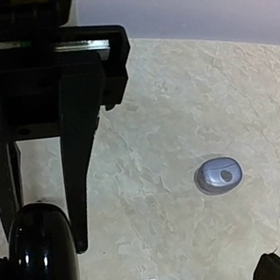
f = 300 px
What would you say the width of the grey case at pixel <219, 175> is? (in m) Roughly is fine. 0.07 meters
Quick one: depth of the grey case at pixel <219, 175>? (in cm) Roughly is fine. 38 centimeters
